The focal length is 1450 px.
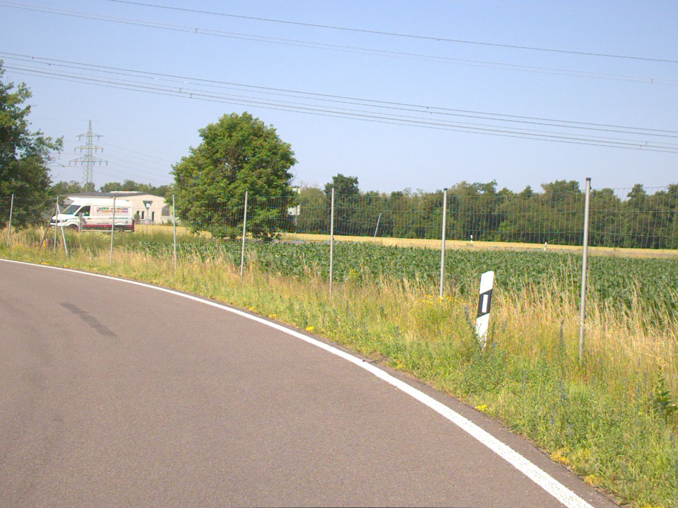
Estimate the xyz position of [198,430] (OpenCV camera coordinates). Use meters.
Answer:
(-1.05, 1.31, 10.84)

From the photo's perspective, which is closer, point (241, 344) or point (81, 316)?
point (241, 344)

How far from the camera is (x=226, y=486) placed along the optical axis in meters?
8.56

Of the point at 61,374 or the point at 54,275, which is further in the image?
the point at 54,275

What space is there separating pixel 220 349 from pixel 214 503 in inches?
354

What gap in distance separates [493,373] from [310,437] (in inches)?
129

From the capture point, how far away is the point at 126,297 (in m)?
26.5

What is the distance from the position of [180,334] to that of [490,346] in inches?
222

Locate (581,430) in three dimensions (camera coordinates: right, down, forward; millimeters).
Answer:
(1631, 1182, 9762)

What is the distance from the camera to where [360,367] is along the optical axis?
14958 millimetres

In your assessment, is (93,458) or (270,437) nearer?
(93,458)

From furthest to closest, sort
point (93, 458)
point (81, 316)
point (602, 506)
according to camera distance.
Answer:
point (81, 316), point (93, 458), point (602, 506)

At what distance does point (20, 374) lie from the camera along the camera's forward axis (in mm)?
14662

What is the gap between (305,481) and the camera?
8.60 m

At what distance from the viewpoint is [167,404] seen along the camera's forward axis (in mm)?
12275

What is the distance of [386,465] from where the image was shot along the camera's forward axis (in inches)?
364

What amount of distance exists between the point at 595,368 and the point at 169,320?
944cm

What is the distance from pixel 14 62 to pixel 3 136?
3822 mm

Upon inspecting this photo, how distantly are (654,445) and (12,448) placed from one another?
14.3 feet

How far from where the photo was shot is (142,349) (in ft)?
56.5

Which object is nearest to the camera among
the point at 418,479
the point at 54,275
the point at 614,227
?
the point at 418,479

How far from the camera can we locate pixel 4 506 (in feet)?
26.1

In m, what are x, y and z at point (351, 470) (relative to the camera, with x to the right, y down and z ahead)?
(0.08, 1.36, 9.17)
